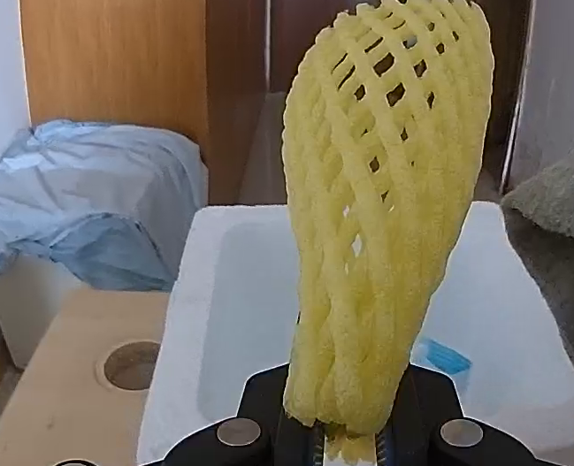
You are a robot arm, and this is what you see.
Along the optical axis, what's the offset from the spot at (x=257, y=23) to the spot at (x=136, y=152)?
-5.1 feet
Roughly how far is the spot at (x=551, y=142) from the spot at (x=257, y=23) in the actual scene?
6.0 feet
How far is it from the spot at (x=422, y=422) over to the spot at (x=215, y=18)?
5.4 feet
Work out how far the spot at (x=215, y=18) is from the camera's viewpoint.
5.1 feet
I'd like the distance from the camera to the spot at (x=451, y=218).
0.3 feet
